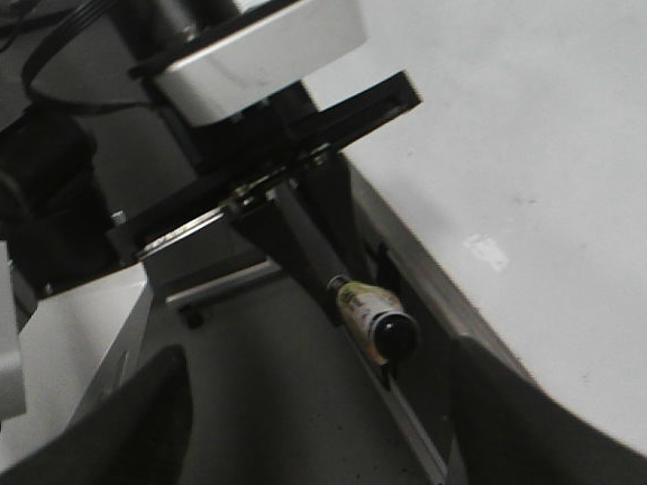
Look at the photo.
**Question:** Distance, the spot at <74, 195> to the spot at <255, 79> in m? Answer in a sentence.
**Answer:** The segment joining the spot at <74, 195> and the spot at <255, 79> has a length of 0.336 metres.

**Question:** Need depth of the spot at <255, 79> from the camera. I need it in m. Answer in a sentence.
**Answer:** The depth at the spot at <255, 79> is 0.180 metres.

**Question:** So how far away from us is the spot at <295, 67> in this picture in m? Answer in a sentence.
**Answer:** The spot at <295, 67> lies at roughly 0.184 metres from the camera.

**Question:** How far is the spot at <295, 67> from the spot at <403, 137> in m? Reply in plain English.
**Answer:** Straight-line distance, the spot at <295, 67> to the spot at <403, 137>: 0.229 metres.

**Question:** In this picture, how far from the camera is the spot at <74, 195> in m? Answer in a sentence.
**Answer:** The spot at <74, 195> lies at roughly 0.460 metres from the camera.

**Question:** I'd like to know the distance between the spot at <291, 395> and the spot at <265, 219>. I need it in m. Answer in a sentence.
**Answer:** The spot at <265, 219> lies at a distance from the spot at <291, 395> of about 1.054 metres.

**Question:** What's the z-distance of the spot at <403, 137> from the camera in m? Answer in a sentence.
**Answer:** The picture puts the spot at <403, 137> at a depth of 0.402 metres.

